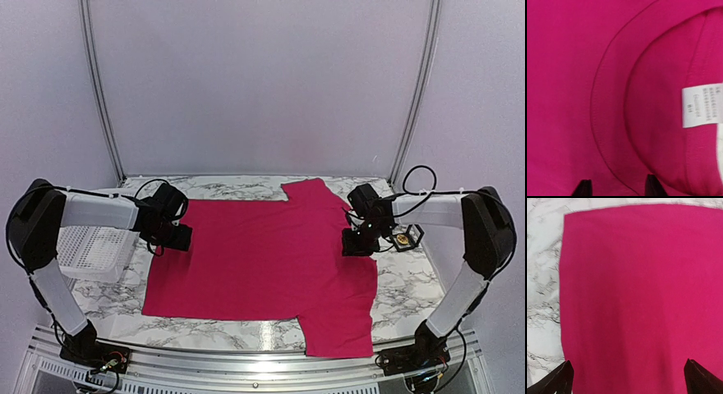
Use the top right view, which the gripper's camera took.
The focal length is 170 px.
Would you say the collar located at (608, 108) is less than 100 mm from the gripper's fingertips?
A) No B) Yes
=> B
